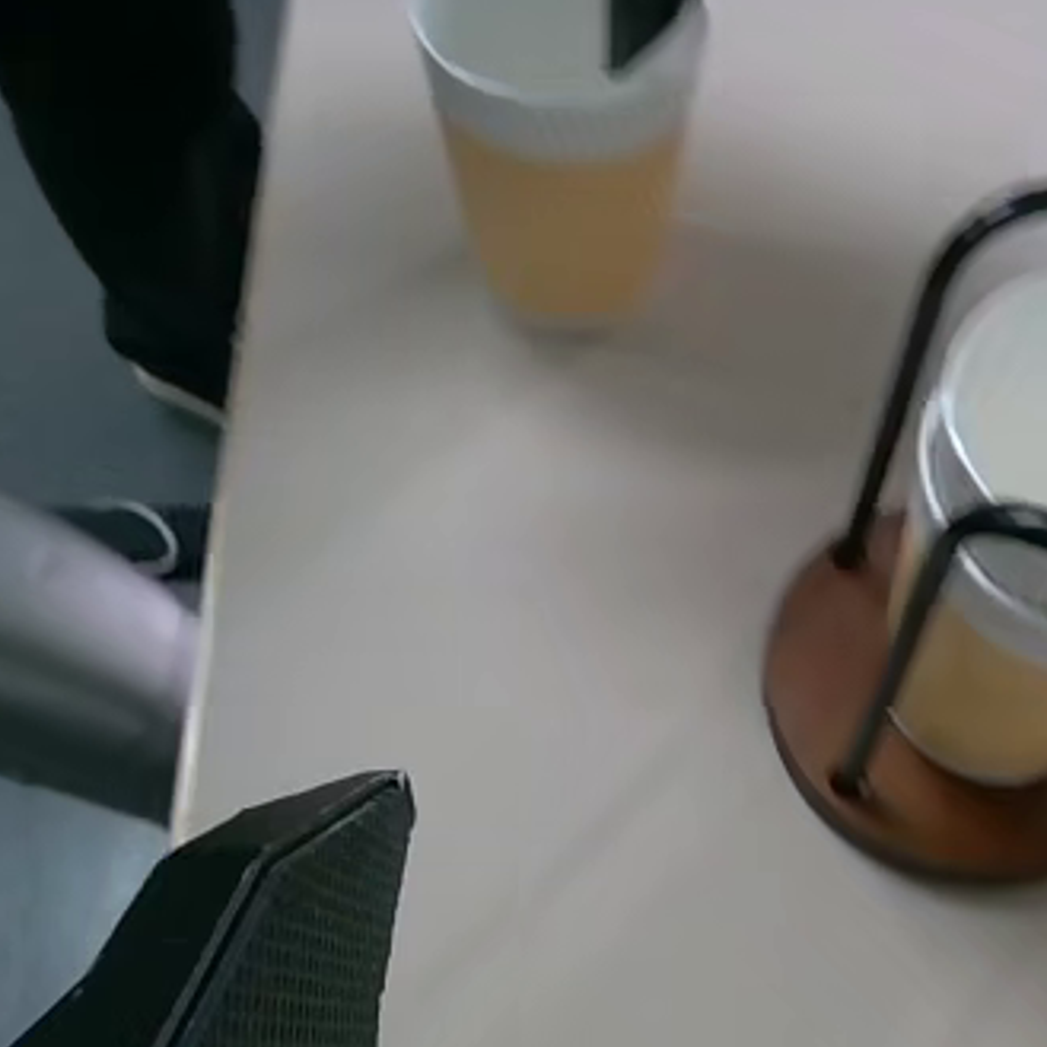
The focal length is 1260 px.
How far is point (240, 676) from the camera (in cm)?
31.1
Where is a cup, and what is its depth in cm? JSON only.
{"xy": [564, 147], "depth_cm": 31.2}
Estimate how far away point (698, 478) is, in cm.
35.6
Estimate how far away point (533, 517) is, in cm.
34.4
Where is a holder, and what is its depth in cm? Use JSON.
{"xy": [930, 822], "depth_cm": 28.5}
